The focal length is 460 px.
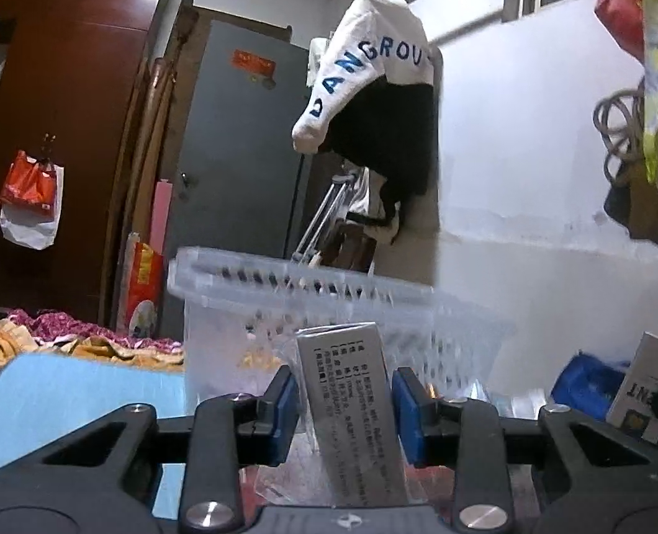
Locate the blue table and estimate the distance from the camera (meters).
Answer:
(85, 391), 0.351 meters

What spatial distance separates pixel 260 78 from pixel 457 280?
1.981 metres

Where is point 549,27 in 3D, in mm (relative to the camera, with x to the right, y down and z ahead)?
(596, -659, 1038)

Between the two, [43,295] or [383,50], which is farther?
[43,295]

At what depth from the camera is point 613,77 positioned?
2.784ft

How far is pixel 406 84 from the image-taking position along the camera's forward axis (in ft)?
4.848

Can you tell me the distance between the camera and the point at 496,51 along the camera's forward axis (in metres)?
1.243

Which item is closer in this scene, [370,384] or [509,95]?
[370,384]

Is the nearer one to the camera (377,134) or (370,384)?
(370,384)

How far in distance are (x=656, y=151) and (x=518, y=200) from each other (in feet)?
2.038

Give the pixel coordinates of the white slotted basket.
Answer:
(333, 286)

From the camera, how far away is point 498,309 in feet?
3.734

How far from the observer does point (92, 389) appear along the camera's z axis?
36.0 cm

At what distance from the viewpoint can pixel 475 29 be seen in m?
1.350

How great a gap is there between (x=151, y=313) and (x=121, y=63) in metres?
1.402

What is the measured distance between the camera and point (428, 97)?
150.1 centimetres

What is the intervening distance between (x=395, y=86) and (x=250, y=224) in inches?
61.82

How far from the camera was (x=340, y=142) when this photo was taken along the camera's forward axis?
4.516ft

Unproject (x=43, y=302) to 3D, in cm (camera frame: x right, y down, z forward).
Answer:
(-150.5, 18.3, 209.5)
